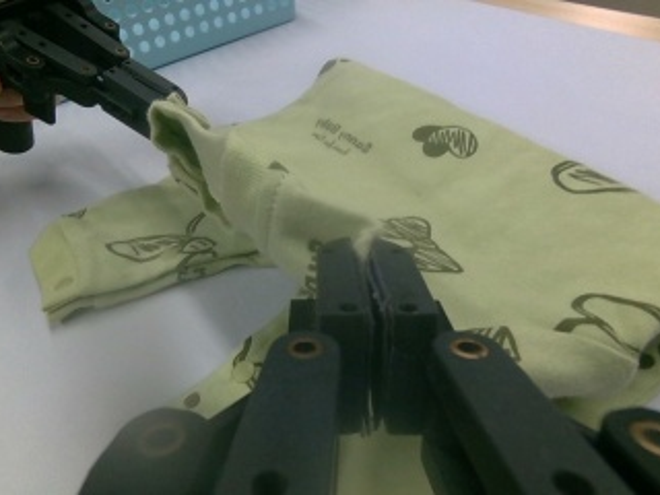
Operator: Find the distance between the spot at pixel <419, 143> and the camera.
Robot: around 0.224 metres
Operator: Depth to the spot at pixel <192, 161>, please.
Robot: around 0.202 metres
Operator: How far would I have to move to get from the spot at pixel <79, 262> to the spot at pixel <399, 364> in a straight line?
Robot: around 0.202 metres
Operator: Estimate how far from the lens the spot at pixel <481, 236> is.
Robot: around 0.179 metres
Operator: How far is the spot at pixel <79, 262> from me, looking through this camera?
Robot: around 0.224 metres
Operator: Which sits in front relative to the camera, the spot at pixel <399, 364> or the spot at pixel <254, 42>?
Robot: the spot at pixel <399, 364>
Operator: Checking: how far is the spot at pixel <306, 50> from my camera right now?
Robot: around 0.409 metres
